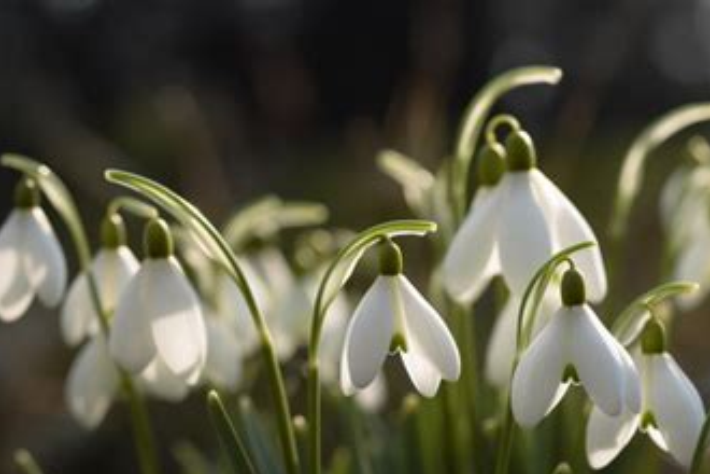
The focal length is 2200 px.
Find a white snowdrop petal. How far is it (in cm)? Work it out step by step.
Position in the image: (573, 235)
Endpoints: (538, 171), (603, 296)
Span in the image = √((603 - 538)² + (296 - 171)²) = 141 px
Actual span ≈ 2.3 cm
Distance = focal length · actual span / span in the image = 2200 · 2.3 / 141 = 35.9 cm
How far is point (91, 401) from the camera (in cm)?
39.9
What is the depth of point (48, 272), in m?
0.37
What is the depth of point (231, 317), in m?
0.42
